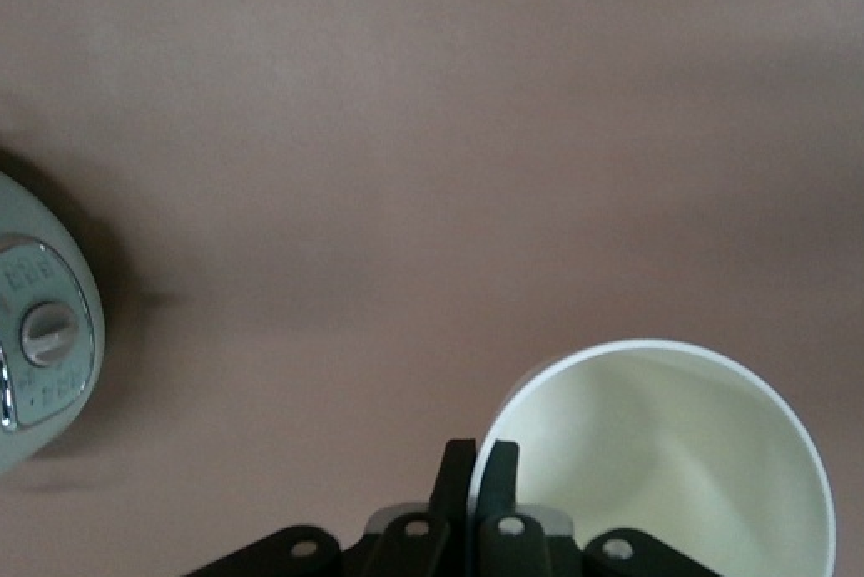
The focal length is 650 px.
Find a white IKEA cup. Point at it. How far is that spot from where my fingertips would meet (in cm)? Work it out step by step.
Where the fingertips would meet: at (479, 499), depth ~ 16.4 cm
White IKEA cup: at (660, 439), depth ~ 19.7 cm
Forward = object depth - fingertip depth = 19.7 - 16.4 = 3.3 cm
Right of the fingertips ~ 5.3 cm
Down from the fingertips ~ -0.6 cm
Straight-line distance = sqrt(forward**2 + right**2 + down**2) = sqrt(3.3**2 + 5.3**2 + (-0.6)**2) = 6.3 cm
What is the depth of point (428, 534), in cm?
11.6
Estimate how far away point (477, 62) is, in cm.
43.4
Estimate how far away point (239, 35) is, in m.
0.432
